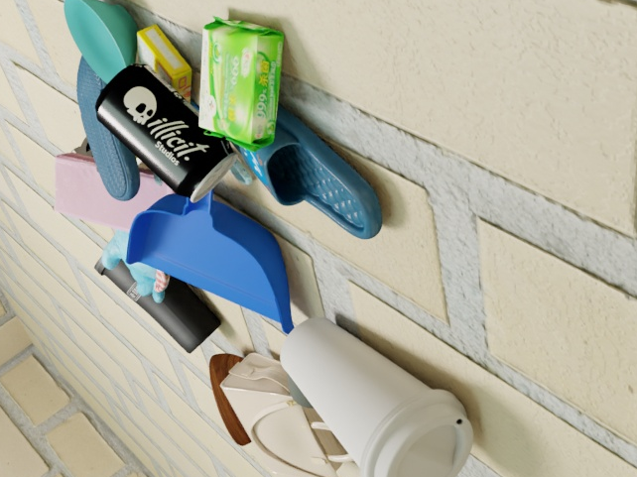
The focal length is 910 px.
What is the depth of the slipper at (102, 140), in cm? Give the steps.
Opposite edges: (79, 64), (133, 197)
True size parallel to the image plane ≈ 18.2 cm
Size in pixels = √((133 − 79)² + (197 − 64)²) = 144 px
Distance = focal length × true size / size in pixels = 910 × 18.2 / 144 = 115.0 cm
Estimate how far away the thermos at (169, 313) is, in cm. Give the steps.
Opposite edges: (97, 261), (195, 349)
True size parallel to the image plane ≈ 21.2 cm
Size in pixels = √((195 − 97)² + (349 − 261)²) = 132 px
Distance = focal length × true size / size in pixels = 910 × 21.2 / 132 = 146.2 cm
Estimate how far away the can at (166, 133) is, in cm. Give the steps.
Opposite edges: (108, 83), (218, 182)
True size parallel to the image plane ≈ 15.7 cm
Size in pixels = √((218 − 108)² + (182 − 83)²) = 148 px
Distance = focal length × true size / size in pixels = 910 × 15.7 / 148 = 96.5 cm
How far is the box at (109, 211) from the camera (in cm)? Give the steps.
Opposite edges: (57, 155), (171, 193)
True size parallel to the image plane ≈ 16.7 cm
Size in pixels = √((171 − 57)² + (193 − 155)²) = 120 px
Distance = focal length × true size / size in pixels = 910 × 16.7 / 120 = 126.6 cm
